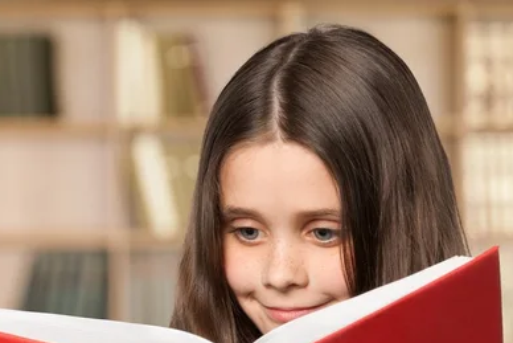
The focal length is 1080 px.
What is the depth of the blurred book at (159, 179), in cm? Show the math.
Edge pixels: (163, 134), (163, 238)
Real size ≈ 35.8 cm
Apparent size = 238 - 134 = 104 px
Distance = focal length × real size / apparent size = 1080 × 35.8 / 104 = 371.8 cm
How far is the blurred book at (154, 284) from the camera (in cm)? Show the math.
Edge pixels: (156, 251), (149, 324)
Real size ≈ 25.7 cm
Apparent size = √((156 - 149)² + (324 - 251)²) = 73 px
Distance = focal length × real size / apparent size = 1080 × 25.7 / 73 = 380.2 cm
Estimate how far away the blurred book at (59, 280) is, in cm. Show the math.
Edge pixels: (22, 300), (108, 299)
Real size ≈ 29.9 cm
Apparent size = √((108 - 22)² + (300 - 299)²) = 86 px
Distance = focal length × real size / apparent size = 1080 × 29.9 / 86 = 375.5 cm
